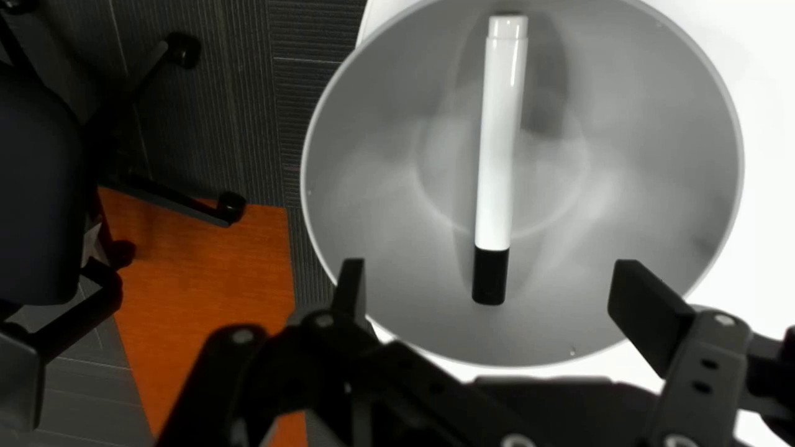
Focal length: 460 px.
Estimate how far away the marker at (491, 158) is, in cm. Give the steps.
Physical span ≈ 1.6 cm
Edge pixels: (478, 157), (512, 160)
Apparent span = sqrt((512 - 478)^2 + (160 - 157)^2) = 34 px
Distance from the camera = focal length * physical span / apparent span = 460 * 1.6 / 34 = 21.6 cm
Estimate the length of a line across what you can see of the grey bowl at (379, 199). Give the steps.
Physical span ≈ 16.6 cm
Edge pixels: (301, 183), (742, 183)
Apparent span = 742 - 301 = 441 px
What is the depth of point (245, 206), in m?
1.10
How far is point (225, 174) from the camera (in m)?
1.08
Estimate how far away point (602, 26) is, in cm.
16.8
